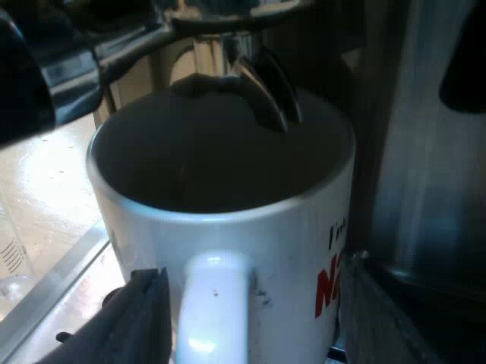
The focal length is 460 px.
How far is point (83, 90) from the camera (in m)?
0.092
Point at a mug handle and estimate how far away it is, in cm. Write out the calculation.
Position in the image: (216, 302)
Edge pixels: (181, 307), (248, 309)
Span in pixels = sqrt((248 - 181)^2 + (309 - 307)^2) = 67 px
Real span ≈ 1.6 cm
Depth = focal length * real span / span in pixels = 460 * 1.6 / 67 = 11.0 cm
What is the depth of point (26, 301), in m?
0.224
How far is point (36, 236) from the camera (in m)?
0.335
